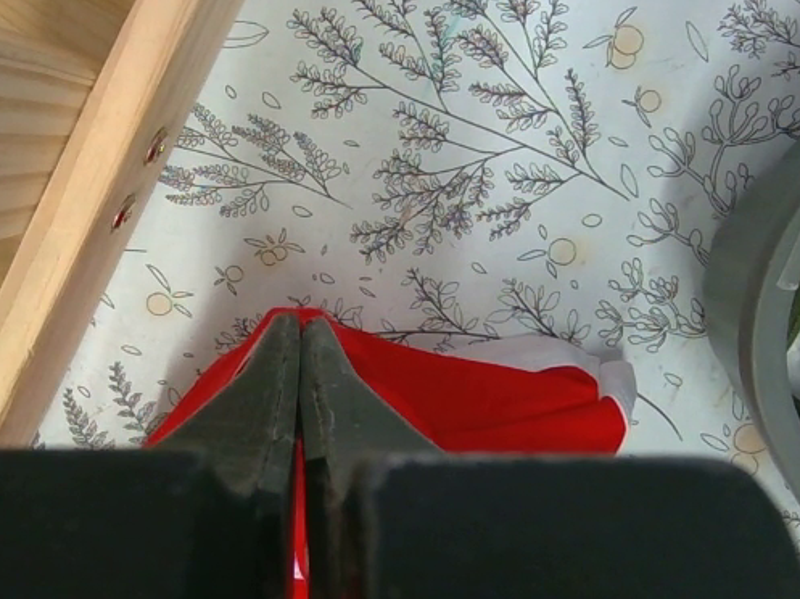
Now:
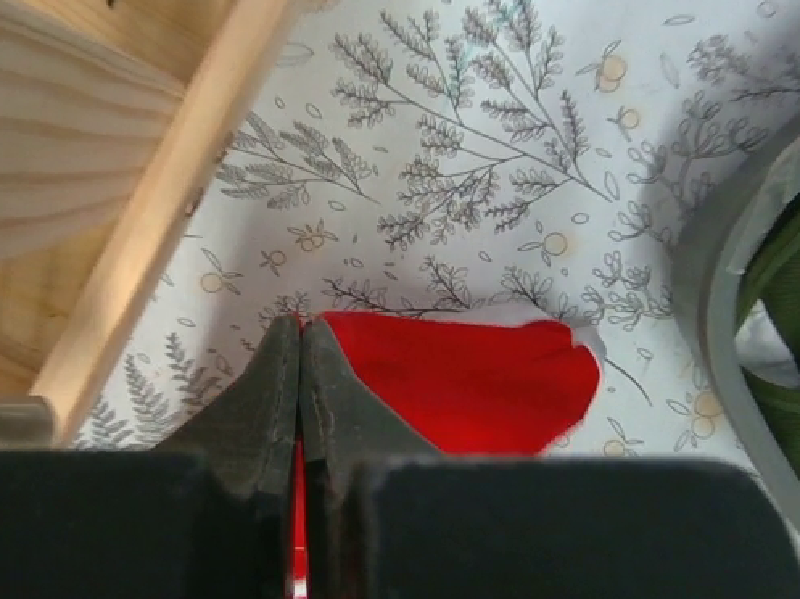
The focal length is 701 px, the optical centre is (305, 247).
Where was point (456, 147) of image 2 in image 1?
[441, 139]
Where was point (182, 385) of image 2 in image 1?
[130, 422]
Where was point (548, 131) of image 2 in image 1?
[551, 117]
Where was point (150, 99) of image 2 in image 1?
[26, 85]
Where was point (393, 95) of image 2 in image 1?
[364, 79]
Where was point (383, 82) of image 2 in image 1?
[352, 64]
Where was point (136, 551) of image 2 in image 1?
on the gripper
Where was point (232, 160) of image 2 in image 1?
[178, 160]
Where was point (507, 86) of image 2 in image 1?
[501, 64]
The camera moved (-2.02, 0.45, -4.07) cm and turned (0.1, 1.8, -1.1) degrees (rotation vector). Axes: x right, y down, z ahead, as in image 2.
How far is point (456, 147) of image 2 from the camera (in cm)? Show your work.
Same point in image 1: (441, 139)
Lens distortion: small
Corrected for the turn = (441, 139) rotated by (-0.1, -1.8, 1.1) degrees = (420, 143)
Disparity in x = 420 - 456 = -36 px
Pixels from centre = 420 - 305 = 115 px
Depth = (focal length * move right - pixels from centre * move ahead) / disparity = (701 * (-2.02) - 115 * (-4.07)) / (-36) = (-1416.02 - (-468.05)) / (-36) = -947.97 / (-36) = 26.3 cm
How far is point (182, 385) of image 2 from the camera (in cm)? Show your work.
Same point in image 1: (130, 422)
Lens distortion: small
Corrected for the turn = (130, 422) rotated by (-0.1, -1.8, 1.1) degrees = (103, 421)
Disparity in x = 103 - 182 = -79 px
Pixels from centre = 103 - 305 = -202 px
Depth = (focal length * move right - pixels from centre * move ahead) / disparity = (701 * (-2.02) - (-202) * (-4.07)) / (-79) = (-1416.02 - 822.14) / (-79) = -2238.16 / (-79) = 28.3 cm
